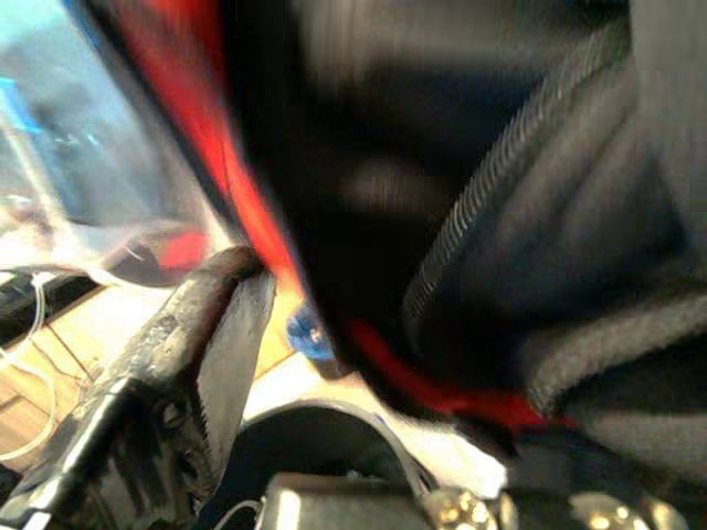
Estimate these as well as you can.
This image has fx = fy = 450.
(1) How far is the spot at pixel x=197, y=317 to the spot at pixel x=224, y=460? I need it in cm.
Solution: 2.3
(2) Find the depth of the spot at pixel x=527, y=165. I need it in cm.
Solution: 5.8
(3) depth check: the spot at pixel x=192, y=319 beyond the spot at pixel x=249, y=246? Write 1 for yes and 0 for no.
Solution: 0
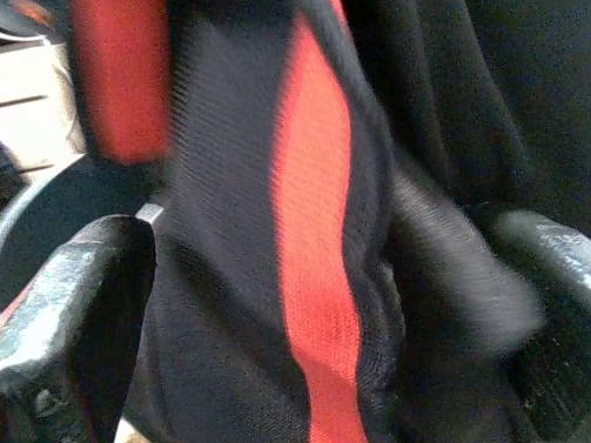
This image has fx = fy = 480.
(4) How far is the spot at pixel x=262, y=347 to the spot at pixel x=4, y=335? I need it in cm.
Solution: 4.5
(5) Find the depth of the spot at pixel x=85, y=235. I need it in cm.
Solution: 8.2
(6) depth check: the spot at pixel x=315, y=78 beyond the spot at pixel x=202, y=264? Write 1 for yes and 0 for no.
Solution: 0
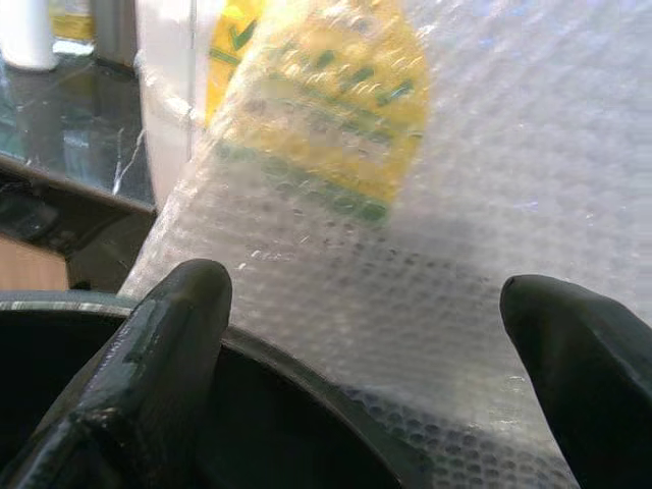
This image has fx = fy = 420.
(7) How far is the spot at pixel x=478, y=423 to the spot at pixel x=415, y=306? I need it in cm.
Solution: 7.4
(8) Find the depth of the spot at pixel x=478, y=423. I need it in cm.
Solution: 19.5
(9) depth check: the spot at pixel x=467, y=169 beyond the spot at pixel x=369, y=256? Write 1 for yes and 0 for no.
Solution: 0
